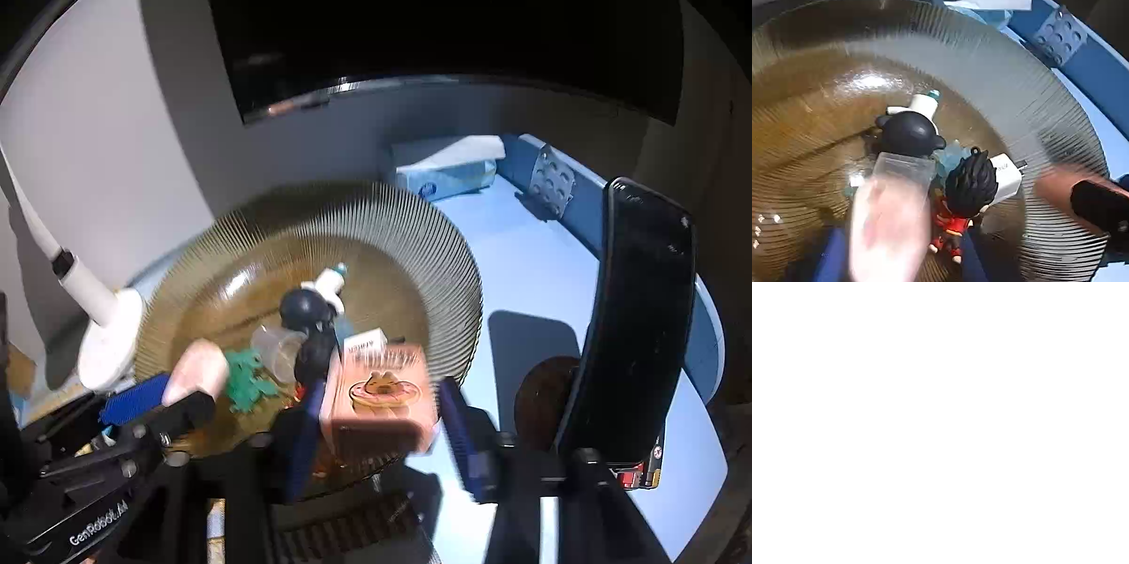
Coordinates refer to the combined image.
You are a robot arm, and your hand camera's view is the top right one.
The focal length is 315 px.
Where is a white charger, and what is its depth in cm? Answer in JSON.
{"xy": [1004, 178], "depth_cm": 21.0}
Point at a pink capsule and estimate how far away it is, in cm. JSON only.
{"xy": [889, 230], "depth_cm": 15.9}
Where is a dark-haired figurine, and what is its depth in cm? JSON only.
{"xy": [961, 205], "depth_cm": 19.2}
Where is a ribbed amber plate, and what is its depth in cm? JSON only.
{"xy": [780, 98], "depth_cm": 21.5}
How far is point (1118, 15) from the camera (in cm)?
100.2
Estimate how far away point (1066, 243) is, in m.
0.177
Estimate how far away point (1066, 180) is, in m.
0.156
